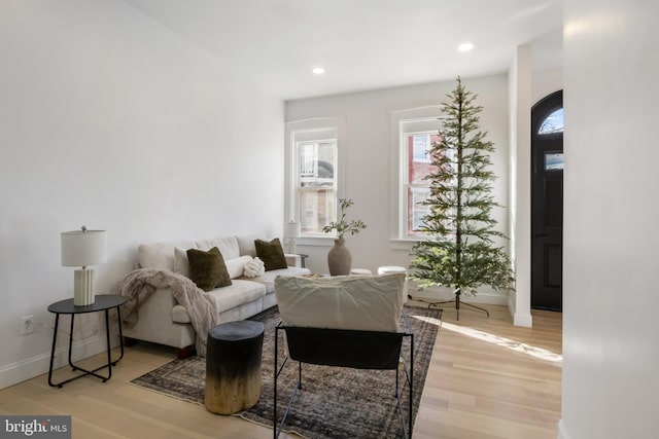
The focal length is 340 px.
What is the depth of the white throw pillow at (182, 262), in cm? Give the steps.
Endpoints: (181, 248), (181, 275)
Physical span ≈ 27.1 cm
Span in pixels = 275 - 248 = 27 px
Depth = focal length · physical span / span in pixels = 340 · 27.1 / 27 = 341.3 cm
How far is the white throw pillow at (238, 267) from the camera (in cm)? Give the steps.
Endpoints: (225, 265), (253, 258)
Physical span ≈ 33.4 cm
Span in pixels = √((253 - 225)² + (265 - 258)²) = 29 px
Depth = focal length · physical span / span in pixels = 340 · 33.4 / 29 = 391.6 cm
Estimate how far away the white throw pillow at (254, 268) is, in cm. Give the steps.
Endpoints: (243, 268), (265, 268)
Physical span ≈ 26.0 cm
Span in pixels = 265 - 243 = 22 px
Depth = focal length · physical span / span in pixels = 340 · 26.0 / 22 = 401.8 cm
